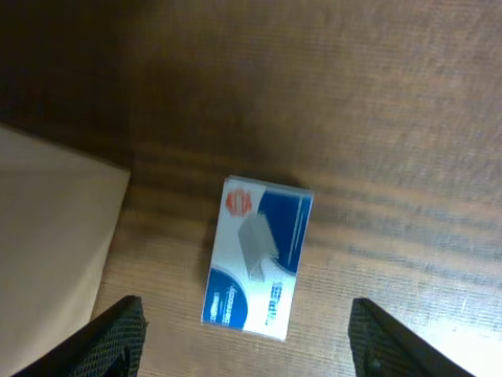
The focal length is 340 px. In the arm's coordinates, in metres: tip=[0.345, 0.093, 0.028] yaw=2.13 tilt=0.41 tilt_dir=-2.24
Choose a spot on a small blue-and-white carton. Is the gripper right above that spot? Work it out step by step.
Small blue-and-white carton: pixel (258, 257)
Going straight down, the gripper lands at: (258, 284)
Error right in the image ≈ 0.001 m
Error up in the image ≈ 0.010 m
Image right, in the arm's axes = (cos(yaw), sin(yaw)) = (cos(2.13), sin(2.13)) = (-0.531, 0.848)
Image up, in the arm's axes = (-sin(yaw), cos(yaw)) = (-0.848, -0.531)
Move = error right * image right + error up * image up = 0.001 * (-0.531, 0.848) + 0.010 * (-0.848, -0.531) = (-0.009, -0.004) m
New position = tip + move = (0.345, 0.093) + (-0.009, -0.004) = (0.336, 0.089) m
Length of the move = sqrt((-0.009)^2 + (-0.004)^2) = 0.010 m
Lined up (within 0.02 m)? 0.010 < 0.02, so yes
